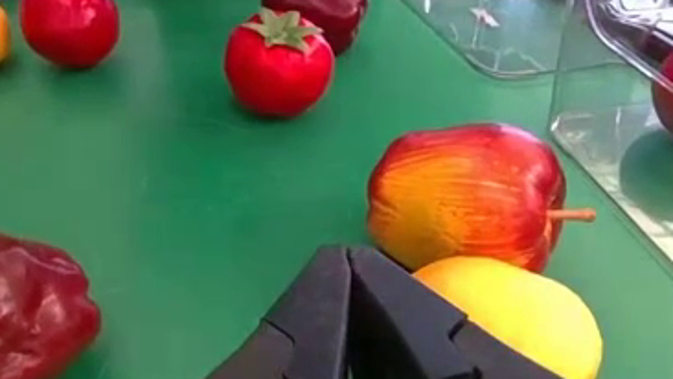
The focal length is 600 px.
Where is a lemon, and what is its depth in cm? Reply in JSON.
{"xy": [517, 304], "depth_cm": 21.0}
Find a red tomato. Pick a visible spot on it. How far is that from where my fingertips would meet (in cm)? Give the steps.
Where the fingertips would meet: pixel (356, 273), depth ≈ 10.9 cm
Red tomato: pixel (280, 59), depth ≈ 37.2 cm
Ahead = object depth - fingertip depth = 37.2 - 10.9 = 26.3 cm
Right of the fingertips ≈ -2.1 cm
Down from the fingertips ≈ -8.7 cm
Total distance = √(ahead² + right² + down²) = √(26.3² + (-2.1)² + (-8.7)²) = 27.8 cm
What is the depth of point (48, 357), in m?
0.21
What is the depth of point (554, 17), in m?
0.40
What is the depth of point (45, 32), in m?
0.43
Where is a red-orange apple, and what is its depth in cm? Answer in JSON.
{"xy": [467, 179], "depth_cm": 24.7}
